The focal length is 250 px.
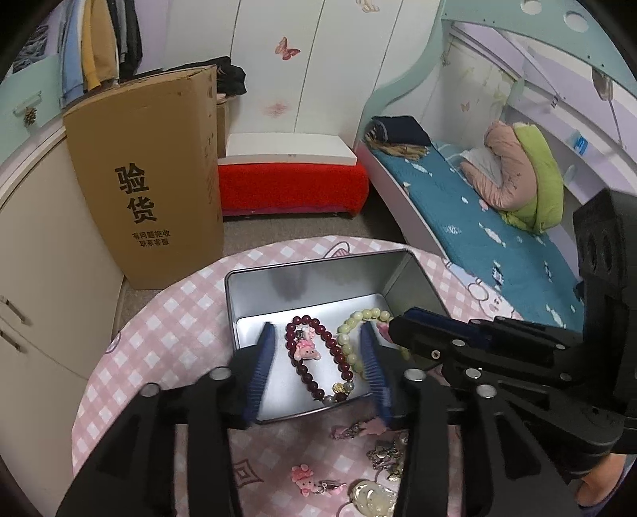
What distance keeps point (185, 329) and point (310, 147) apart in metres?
1.18

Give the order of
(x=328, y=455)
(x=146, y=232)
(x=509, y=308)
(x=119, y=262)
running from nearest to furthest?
(x=328, y=455), (x=509, y=308), (x=146, y=232), (x=119, y=262)

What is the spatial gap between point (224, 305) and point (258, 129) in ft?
4.28

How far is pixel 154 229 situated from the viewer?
69.7cm

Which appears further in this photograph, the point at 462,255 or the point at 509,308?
the point at 462,255

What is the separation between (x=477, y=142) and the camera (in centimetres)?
148.2

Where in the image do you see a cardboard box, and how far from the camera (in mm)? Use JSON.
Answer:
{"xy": [147, 175], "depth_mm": 546}

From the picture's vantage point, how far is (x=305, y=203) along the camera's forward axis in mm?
1245

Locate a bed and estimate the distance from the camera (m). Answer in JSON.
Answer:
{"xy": [477, 222], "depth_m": 0.959}

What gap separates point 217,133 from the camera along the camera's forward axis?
0.87m

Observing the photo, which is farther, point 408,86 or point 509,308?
point 408,86

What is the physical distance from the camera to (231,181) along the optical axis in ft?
3.35

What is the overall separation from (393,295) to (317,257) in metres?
0.09

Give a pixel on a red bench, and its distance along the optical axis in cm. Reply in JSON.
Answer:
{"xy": [290, 186], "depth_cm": 114.1}

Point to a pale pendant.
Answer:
(372, 494)

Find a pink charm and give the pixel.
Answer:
[304, 479]

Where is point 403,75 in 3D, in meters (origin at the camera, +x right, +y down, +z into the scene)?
(0.485, -1.105, 1.043)

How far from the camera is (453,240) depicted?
0.81m

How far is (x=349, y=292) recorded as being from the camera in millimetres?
218

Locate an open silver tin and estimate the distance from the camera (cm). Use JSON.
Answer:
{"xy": [302, 278], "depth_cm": 17.7}

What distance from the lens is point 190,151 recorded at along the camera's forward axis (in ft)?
1.79

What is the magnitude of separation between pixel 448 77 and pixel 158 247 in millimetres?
1833

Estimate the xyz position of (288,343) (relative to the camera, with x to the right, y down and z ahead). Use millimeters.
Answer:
(-26, 61, 190)
